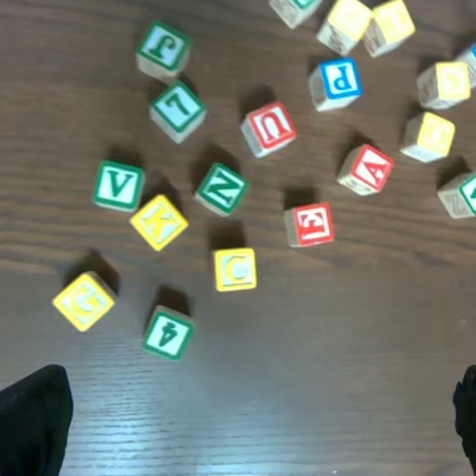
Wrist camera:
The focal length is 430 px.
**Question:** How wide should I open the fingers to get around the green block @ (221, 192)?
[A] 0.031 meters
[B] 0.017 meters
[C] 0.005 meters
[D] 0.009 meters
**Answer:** [A]

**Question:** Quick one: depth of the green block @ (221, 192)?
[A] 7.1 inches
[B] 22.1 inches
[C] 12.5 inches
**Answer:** [C]

